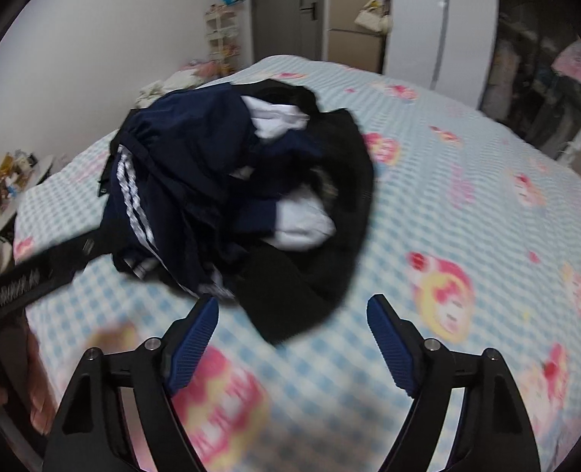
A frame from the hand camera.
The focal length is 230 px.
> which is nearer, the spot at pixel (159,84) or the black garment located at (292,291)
Out of the spot at pixel (159,84) and the black garment located at (292,291), closest to the camera is the black garment located at (292,291).
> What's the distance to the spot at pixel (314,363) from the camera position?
The spot at pixel (314,363) has a depth from the camera of 21.3 cm.
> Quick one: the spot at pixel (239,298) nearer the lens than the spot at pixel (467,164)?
Yes
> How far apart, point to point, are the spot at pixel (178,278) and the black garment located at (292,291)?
A string stretched from the spot at pixel (178,278) to the black garment located at (292,291) would measure 11.9 cm.
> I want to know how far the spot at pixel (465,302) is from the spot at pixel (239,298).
The vector from the spot at pixel (465,302) to the spot at pixel (239,298) has a length of 29.9 cm.
